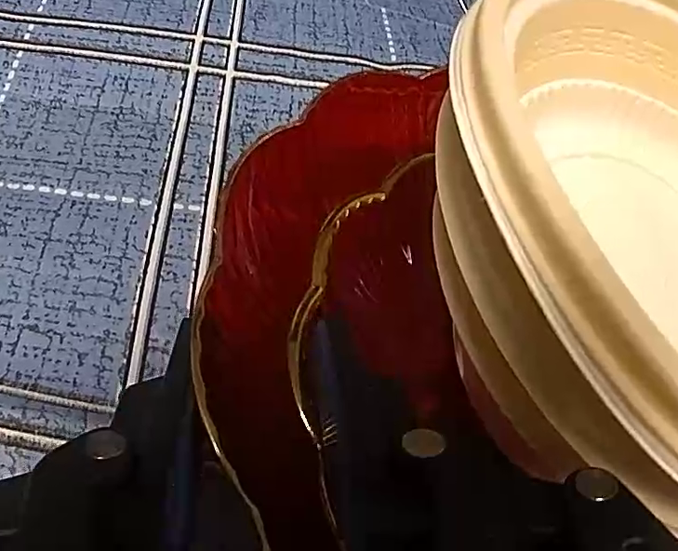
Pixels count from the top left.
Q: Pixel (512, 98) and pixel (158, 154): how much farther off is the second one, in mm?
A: 97 millimeters more distance.
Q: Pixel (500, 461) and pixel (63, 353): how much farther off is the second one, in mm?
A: 54 millimeters more distance.
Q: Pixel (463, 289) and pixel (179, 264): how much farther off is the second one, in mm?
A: 66 millimeters more distance.
